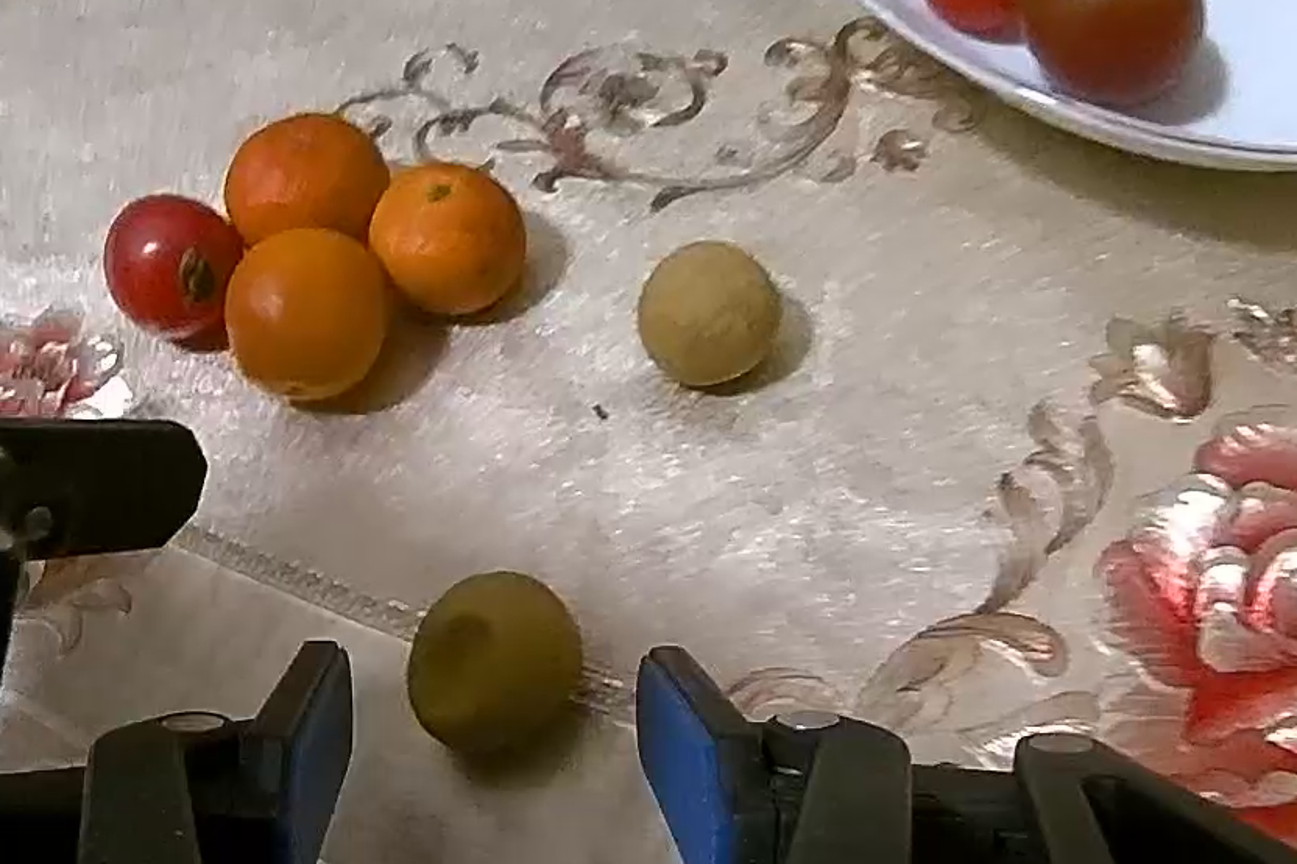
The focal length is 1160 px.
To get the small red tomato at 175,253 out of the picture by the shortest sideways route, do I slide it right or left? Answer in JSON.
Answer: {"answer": "left"}
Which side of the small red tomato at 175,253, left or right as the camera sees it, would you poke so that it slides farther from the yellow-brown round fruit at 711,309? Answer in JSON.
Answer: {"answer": "right"}
